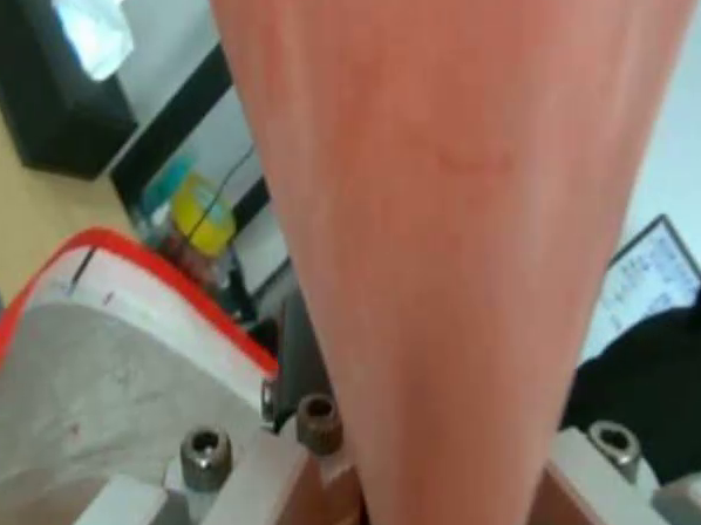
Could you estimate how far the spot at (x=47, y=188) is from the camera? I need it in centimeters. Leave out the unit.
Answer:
67.2
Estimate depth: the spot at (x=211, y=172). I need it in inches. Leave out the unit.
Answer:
47.4
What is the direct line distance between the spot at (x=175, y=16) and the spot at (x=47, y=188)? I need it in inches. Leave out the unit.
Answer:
12.7
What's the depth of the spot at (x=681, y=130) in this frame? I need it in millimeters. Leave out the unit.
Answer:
2301
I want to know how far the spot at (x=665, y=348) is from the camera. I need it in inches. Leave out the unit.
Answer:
31.5
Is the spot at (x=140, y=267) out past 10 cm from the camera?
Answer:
yes
